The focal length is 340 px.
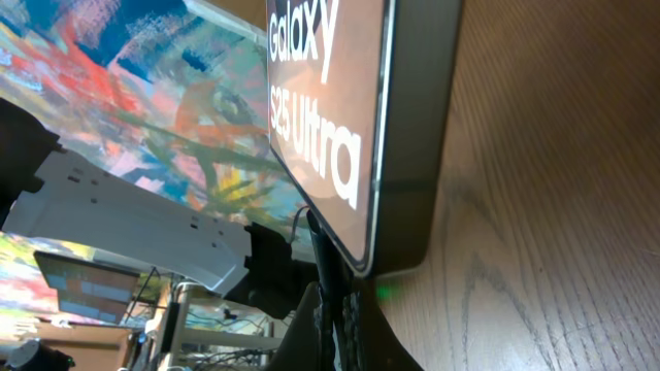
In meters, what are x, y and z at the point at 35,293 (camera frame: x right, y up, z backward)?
(-2.106, -0.790, -2.396)

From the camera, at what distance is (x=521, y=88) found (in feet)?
1.031

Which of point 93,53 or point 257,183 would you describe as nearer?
point 93,53

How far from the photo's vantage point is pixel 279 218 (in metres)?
1.440

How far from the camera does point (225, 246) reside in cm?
33.4

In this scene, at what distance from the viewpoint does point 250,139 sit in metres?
1.045

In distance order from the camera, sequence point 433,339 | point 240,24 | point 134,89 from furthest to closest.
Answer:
point 134,89 → point 240,24 → point 433,339

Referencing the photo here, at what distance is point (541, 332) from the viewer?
0.241 metres

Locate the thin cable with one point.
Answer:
(324, 283)

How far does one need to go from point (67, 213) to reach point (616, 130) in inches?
16.40

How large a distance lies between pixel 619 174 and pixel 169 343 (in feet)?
4.857

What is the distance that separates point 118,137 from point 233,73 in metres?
0.460

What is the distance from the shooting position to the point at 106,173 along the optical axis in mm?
289

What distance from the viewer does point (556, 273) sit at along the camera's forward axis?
0.244 metres

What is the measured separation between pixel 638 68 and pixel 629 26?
0.039m

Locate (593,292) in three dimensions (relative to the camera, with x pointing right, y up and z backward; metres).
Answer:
(0.179, -0.073, -0.222)

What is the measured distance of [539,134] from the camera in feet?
0.936

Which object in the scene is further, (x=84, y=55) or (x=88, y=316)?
(x=88, y=316)
